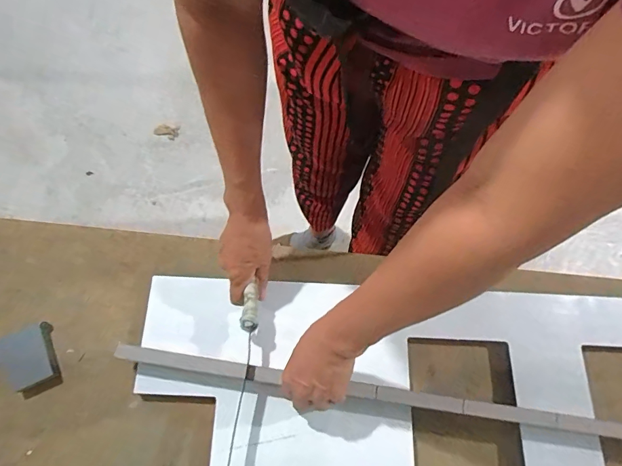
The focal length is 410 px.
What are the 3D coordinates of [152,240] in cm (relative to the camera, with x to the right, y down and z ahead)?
(-22.3, 1.1, 56.7)

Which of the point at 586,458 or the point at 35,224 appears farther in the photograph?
the point at 35,224

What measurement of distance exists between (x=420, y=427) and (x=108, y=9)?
1.77 meters

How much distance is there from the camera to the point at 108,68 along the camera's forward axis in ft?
4.63

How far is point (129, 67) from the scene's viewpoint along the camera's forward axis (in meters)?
1.40

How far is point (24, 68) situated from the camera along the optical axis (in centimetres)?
140.3

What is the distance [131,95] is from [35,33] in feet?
1.73

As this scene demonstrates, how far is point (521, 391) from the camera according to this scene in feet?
1.74

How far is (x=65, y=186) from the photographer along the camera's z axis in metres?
1.22

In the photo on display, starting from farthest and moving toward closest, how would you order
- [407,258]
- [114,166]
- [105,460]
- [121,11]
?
[121,11] > [114,166] > [105,460] > [407,258]

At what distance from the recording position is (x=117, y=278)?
0.55m

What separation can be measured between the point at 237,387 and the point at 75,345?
219 millimetres

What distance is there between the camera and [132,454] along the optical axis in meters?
0.48

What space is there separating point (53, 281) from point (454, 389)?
1.795 ft

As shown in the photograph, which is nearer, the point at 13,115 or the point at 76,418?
the point at 76,418

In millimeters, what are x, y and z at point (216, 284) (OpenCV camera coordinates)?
(-125, 68, 537)

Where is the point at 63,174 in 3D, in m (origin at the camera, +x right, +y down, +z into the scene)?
(-0.766, -0.181, 1.239)

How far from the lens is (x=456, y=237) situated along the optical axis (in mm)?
243

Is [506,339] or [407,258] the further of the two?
[506,339]

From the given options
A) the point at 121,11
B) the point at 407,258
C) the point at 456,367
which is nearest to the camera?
the point at 407,258

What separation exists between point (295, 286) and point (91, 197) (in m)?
0.93

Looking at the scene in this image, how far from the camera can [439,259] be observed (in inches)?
10.28

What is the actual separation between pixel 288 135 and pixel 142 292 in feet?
1.11
